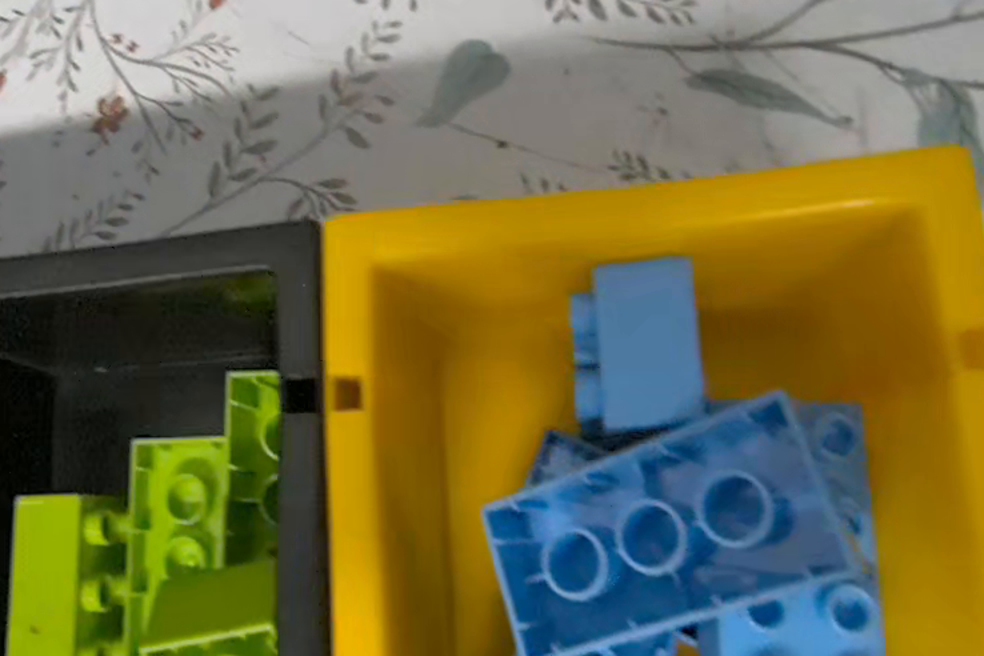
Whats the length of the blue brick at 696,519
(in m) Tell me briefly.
It's about 0.064 m long.

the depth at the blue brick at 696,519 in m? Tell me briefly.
0.173 m or so.

